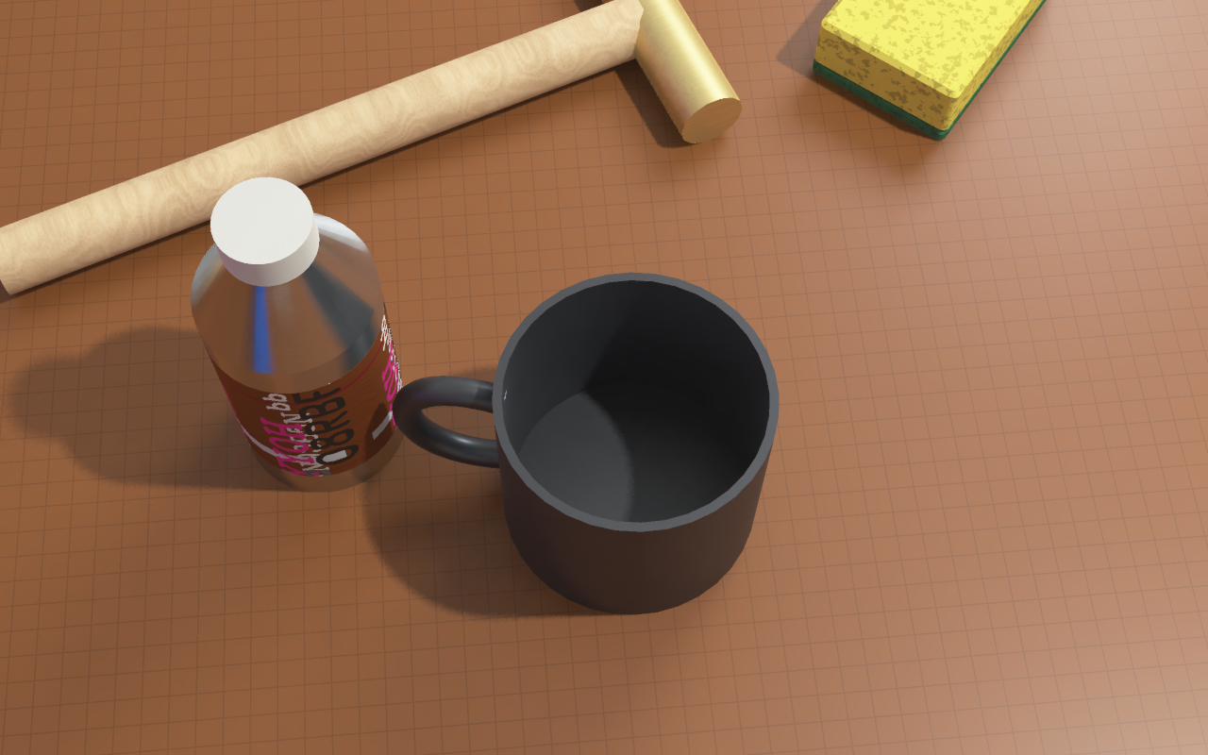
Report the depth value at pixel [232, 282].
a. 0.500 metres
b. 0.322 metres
a.
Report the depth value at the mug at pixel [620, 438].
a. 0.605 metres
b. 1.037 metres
a.
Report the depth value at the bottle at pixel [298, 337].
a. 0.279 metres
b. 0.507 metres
b.
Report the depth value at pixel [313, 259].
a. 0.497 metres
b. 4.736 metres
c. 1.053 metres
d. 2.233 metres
a.
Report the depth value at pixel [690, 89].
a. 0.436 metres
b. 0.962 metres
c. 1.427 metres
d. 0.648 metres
d.
